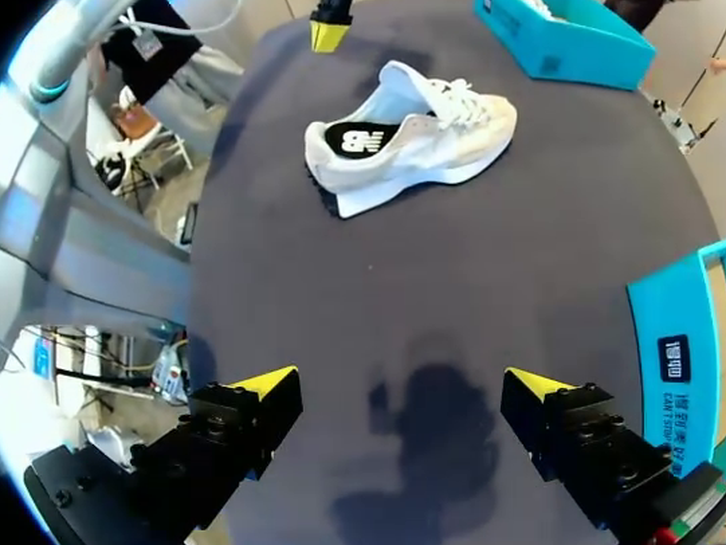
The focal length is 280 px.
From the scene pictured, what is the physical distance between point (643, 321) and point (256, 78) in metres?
0.89

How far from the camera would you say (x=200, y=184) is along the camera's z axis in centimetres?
158.8

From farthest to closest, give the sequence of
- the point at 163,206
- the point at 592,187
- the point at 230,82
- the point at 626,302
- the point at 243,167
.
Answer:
the point at 163,206, the point at 230,82, the point at 243,167, the point at 592,187, the point at 626,302

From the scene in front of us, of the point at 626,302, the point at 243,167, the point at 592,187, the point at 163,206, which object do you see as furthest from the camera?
the point at 163,206

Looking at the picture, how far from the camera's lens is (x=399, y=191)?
1.143 feet

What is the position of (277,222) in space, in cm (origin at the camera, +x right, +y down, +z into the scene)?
(-12.6, -7.2, 39.2)

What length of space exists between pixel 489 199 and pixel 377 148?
15.4 centimetres

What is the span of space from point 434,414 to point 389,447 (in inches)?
2.58

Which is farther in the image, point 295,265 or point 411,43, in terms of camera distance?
point 411,43

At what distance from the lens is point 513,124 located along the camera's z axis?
0.29m

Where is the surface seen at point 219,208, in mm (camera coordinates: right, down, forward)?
(-251, -107, 435)

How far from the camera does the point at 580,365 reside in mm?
243

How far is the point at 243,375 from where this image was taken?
343 millimetres

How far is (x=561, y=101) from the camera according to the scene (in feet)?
1.11

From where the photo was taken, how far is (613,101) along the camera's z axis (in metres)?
0.31

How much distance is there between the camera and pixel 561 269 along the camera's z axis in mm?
279

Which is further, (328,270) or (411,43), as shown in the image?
(411,43)

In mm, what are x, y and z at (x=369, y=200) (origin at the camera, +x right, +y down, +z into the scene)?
(7, -90, 348)

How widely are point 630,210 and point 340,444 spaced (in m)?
0.51

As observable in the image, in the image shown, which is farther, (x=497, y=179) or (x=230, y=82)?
(x=230, y=82)

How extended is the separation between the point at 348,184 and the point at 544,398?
0.955 feet

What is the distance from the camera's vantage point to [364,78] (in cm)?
44.7

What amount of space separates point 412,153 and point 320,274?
182 millimetres
